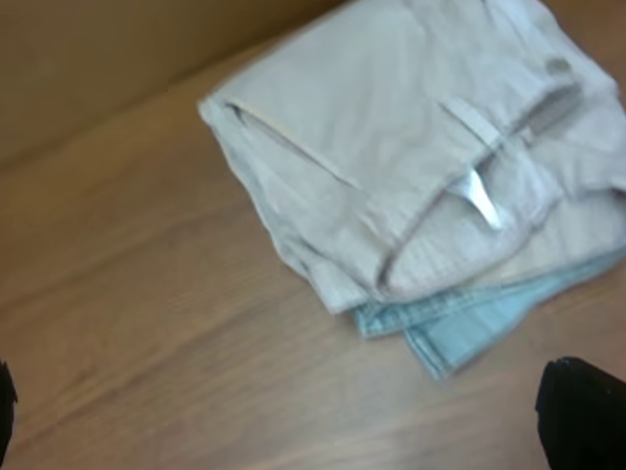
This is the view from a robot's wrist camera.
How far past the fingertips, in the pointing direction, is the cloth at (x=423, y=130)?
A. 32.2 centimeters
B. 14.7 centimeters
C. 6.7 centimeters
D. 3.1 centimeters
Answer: A. 32.2 centimeters
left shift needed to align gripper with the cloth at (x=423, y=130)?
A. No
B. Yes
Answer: A. No
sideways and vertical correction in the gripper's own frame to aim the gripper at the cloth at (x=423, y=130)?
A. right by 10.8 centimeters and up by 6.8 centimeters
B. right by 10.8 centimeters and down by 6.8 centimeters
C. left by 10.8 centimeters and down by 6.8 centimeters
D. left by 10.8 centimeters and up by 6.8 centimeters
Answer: B. right by 10.8 centimeters and down by 6.8 centimeters
